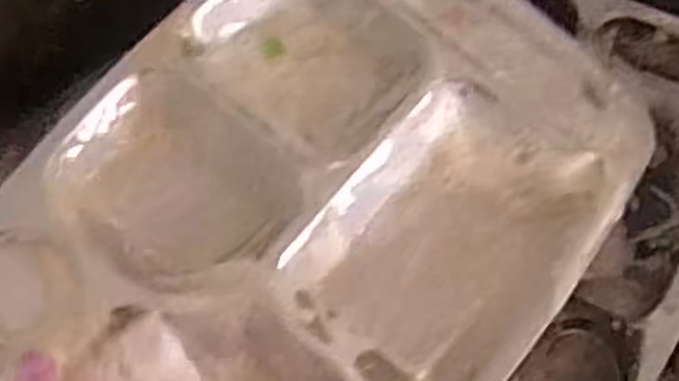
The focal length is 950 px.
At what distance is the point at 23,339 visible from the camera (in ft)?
1.448

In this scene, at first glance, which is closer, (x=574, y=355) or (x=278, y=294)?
(x=278, y=294)

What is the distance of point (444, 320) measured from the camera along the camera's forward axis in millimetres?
490

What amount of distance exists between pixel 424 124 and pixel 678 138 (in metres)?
0.142

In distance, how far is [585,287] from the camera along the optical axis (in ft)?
1.780

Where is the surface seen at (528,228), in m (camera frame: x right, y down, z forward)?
(0.099, 0.020, 0.505)

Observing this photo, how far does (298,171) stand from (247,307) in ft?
0.247

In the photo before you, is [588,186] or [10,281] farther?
[588,186]

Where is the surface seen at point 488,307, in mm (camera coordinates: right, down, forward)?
(77, 61, 492)

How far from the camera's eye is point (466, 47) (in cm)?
52.4

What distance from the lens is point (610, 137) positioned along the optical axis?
0.512 m

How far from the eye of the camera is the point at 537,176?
509mm

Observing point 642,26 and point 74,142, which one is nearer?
point 74,142

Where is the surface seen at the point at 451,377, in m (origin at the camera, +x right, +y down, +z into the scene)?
(0.056, 0.094, 0.477)

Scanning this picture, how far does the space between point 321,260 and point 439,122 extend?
0.326 feet

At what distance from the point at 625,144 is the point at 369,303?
6.32 inches

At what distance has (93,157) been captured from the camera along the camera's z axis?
0.486 m

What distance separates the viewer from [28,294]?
17.64 inches

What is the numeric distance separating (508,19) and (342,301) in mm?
181

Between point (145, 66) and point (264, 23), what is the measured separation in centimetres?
7.5

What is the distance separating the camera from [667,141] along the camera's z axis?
53.7cm
